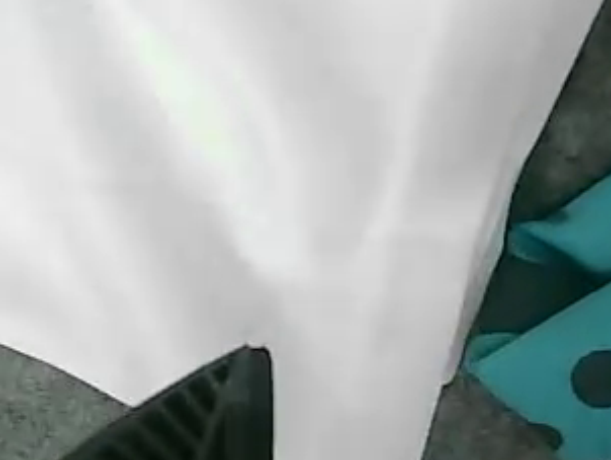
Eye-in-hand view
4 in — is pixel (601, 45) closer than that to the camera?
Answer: no
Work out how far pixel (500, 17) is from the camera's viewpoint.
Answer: 15.4 cm
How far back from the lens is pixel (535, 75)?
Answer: 15.9 cm
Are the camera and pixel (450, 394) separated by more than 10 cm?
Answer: yes
